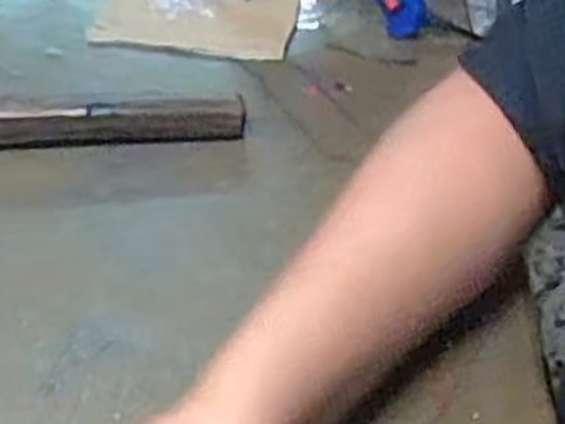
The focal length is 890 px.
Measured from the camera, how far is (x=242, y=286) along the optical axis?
394 mm

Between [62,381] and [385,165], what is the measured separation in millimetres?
154

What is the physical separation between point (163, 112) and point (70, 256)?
94 millimetres

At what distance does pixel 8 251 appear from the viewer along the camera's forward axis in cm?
40.9

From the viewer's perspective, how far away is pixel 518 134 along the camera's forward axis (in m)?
0.336

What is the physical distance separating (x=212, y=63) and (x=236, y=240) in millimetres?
151

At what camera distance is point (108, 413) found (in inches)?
13.66

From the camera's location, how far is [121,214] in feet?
1.398

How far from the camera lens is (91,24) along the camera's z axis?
0.539m

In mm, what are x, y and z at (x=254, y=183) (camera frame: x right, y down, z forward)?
(-14, -15, 451)

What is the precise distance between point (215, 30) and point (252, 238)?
0.564 feet

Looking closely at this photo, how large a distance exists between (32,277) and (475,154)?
0.199m

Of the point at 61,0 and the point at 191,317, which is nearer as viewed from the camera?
the point at 191,317

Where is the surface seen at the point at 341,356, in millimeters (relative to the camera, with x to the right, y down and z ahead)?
(19, 47, 286)

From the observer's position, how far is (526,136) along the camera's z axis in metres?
0.336

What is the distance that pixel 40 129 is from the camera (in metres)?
0.450

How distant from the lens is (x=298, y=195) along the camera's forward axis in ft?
1.461

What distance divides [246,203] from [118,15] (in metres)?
0.177

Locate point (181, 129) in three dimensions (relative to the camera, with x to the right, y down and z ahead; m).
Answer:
(-0.052, -0.043, 0.463)
